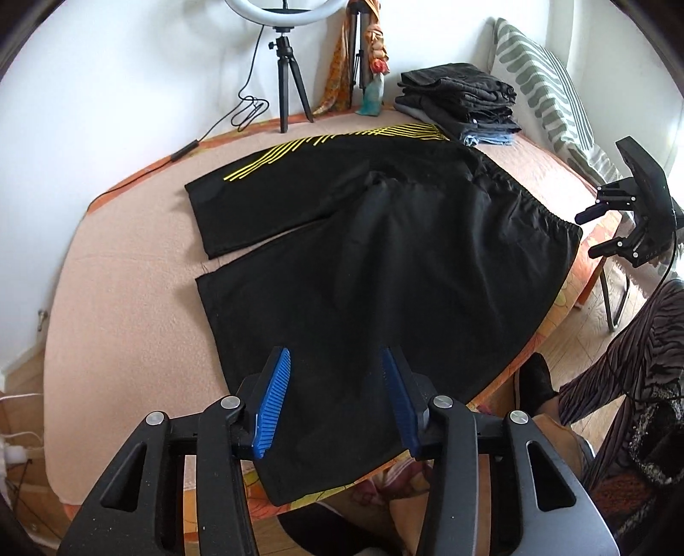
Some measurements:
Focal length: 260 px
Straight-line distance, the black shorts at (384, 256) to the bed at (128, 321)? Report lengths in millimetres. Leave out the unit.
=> 268
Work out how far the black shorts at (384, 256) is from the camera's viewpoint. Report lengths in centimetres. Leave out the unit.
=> 23.0
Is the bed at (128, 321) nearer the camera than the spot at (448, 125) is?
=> Yes.
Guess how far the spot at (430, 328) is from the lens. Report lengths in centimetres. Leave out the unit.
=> 19.5
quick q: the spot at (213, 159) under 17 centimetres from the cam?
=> No.
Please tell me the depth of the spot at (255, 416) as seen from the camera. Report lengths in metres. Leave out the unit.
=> 0.070
